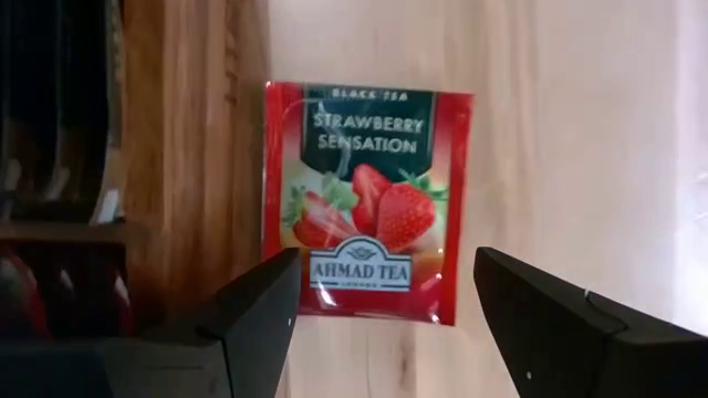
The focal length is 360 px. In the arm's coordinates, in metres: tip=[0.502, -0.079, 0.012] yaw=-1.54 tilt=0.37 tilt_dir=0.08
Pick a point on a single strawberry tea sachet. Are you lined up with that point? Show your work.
Single strawberry tea sachet: at (365, 201)
Spot straight below the gripper: (395, 260)
Offset right in the picture ≈ -0.009 m
Offset up in the picture ≈ 0.017 m
Picture right, in the arm's axes = (cos(yaw), sin(yaw)) = (cos(-1.54), sin(-1.54)) = (0.031, -1.000)
Picture up, in the arm's axes = (-sin(yaw), cos(yaw)) = (1.000, 0.031)
Move = offset right * picture right + offset up * picture up = -0.009 * (0.031, -1.000) + 0.017 * (1.000, 0.031) = (0.017, 0.010) m
New position = tip + move = (0.502, -0.079) + (0.017, 0.010) = (0.519, -0.069) m
Length of the move = sqrt(0.017^2 + 0.010^2) = 0.01972 m
Lined up (within 0.02 m)? 0.01972 < 0.02, so yes
